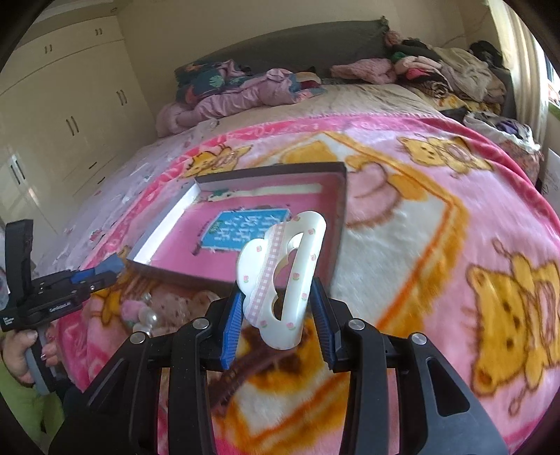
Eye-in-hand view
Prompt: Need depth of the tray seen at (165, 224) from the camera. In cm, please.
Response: 35.1 centimeters

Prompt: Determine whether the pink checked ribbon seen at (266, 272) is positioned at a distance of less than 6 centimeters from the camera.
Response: No

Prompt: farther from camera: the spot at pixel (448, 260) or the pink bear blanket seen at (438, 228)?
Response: The pink bear blanket seen at (438, 228)

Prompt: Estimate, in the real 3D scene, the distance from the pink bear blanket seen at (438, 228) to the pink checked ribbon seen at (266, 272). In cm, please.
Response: 23.7 centimeters

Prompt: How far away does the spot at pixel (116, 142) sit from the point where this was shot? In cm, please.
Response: 181.6 centimeters

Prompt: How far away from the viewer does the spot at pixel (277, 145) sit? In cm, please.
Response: 52.2 centimeters

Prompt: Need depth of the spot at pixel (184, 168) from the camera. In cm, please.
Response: 59.1 centimeters

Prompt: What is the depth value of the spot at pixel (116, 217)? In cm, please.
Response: 51.4 centimeters

